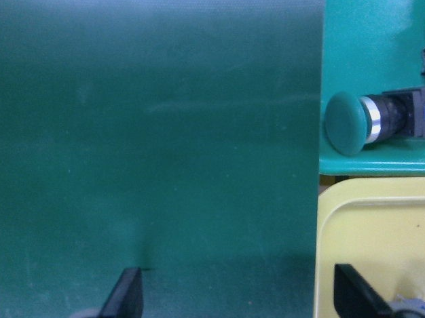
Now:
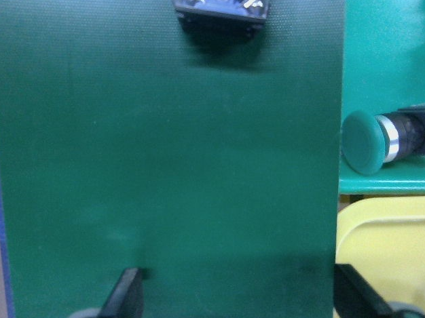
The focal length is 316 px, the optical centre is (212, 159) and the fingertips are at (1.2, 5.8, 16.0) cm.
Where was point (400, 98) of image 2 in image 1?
[384, 80]
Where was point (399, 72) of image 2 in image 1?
[383, 55]
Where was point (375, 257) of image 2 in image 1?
[359, 240]
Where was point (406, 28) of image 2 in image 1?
[390, 11]
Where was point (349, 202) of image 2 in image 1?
[332, 183]
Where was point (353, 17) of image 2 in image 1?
[336, 2]
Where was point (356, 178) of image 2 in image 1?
[338, 159]
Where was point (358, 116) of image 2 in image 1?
[341, 97]
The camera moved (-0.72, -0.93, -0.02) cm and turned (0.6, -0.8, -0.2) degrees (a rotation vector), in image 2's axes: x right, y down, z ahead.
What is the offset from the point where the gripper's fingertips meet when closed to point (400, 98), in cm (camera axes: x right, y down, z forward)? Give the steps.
Match in image 1: (384, 80)
Lens distortion: small
Without the rotation = (384, 80) rotated by (-0.6, 0.8, 0.2) degrees = (390, 84)
Disparity in y = 84 - 98 = -14 px
Pixels from centre = 84 - 159 = -75 px
Depth = (focal length · move down - pixels from centre · move ahead) / disparity = (316 · (-0.93) - (-75) · (-0.02)) / (-14) = (-293.88 - 1.5) / (-14) = -295.38 / (-14) = 21.1 cm
Right of the camera = (x - centre x) · depth / focal length = (400 - 212) · 21.1 / 316 = 12.6 cm
Down from the camera = (y - centre y) · depth / focal length = (98 - 159) · 21.1 / 316 = -4.1 cm
Offset = (right, down, depth) - fingertips = (12.6, -4.1, 21.1) - (1.2, 5.8, 16.0) = (11.4, -9.9, 5.1) cm
Would the fingertips close on that exact spot? no
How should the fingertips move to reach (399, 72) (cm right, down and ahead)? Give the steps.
Match in image 1: (383, 55)
Lens distortion: small
Without the rotation = (383, 55) rotated by (-0.6, 0.8, 0.2) degrees = (389, 58)
Disparity in y = 58 - 72 = -14 px
Pixels from centre = 58 - 159 = -101 px
Depth = (focal length · move down - pixels from centre · move ahead) / disparity = (316 · (-0.93) - (-101) · (-0.02)) / (-14) = (-293.88 - 2.02) / (-14) = -295.9 / (-14) = 21.1 cm
Right of the camera = (x - centre x) · depth / focal length = (399 - 212) · 21.1 / 316 = 12.5 cm
Down from the camera = (y - centre y) · depth / focal length = (72 - 159) · 21.1 / 316 = -5.8 cm
Offset = (right, down, depth) - fingertips = (12.5, -5.8, 21.1) - (1.2, 5.8, 16.0) = (11.3, -11.6, 5.1) cm
Would the fingertips close on that exact spot? no
